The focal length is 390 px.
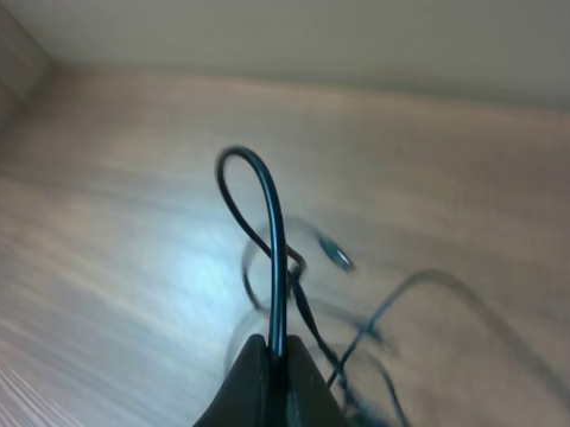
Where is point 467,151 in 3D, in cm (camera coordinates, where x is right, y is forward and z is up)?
(20.4, 43.4, 7.0)

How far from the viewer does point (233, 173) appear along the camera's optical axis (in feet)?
1.696

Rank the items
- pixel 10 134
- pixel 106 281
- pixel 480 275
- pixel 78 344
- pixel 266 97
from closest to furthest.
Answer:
pixel 480 275 < pixel 78 344 < pixel 106 281 < pixel 266 97 < pixel 10 134

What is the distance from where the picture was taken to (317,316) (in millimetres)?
391

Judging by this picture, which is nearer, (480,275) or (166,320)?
(480,275)

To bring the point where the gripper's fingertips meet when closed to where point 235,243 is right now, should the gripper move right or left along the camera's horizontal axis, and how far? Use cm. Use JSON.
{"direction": "left", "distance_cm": 5.7}

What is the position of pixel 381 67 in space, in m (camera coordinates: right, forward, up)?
(0.123, 0.490, 0.186)

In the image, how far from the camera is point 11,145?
70.9 centimetres

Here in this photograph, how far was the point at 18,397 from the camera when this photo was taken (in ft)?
1.455

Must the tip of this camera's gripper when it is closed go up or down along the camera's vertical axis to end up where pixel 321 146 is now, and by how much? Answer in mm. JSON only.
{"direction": "up", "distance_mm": 121}

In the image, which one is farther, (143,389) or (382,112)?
(382,112)

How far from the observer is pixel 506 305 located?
349 millimetres

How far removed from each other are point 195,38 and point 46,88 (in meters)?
0.399

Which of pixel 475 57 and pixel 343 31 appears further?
pixel 343 31

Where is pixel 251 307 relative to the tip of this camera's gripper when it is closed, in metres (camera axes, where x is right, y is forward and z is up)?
(-0.034, 0.321, -0.067)

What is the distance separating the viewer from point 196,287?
44.7cm

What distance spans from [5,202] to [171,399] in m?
0.474

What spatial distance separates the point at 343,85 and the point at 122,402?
18.83 inches

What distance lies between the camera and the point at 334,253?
1.376 feet

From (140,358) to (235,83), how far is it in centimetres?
41.8

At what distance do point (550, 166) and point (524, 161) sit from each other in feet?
0.078

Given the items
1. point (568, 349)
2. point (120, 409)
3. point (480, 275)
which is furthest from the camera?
point (120, 409)

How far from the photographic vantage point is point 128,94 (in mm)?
677

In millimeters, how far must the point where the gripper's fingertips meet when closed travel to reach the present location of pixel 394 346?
297

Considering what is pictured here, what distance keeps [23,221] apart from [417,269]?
0.585 metres

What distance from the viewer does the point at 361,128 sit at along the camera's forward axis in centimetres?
49.2

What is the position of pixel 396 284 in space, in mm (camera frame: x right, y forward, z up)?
(110, 386, -70)
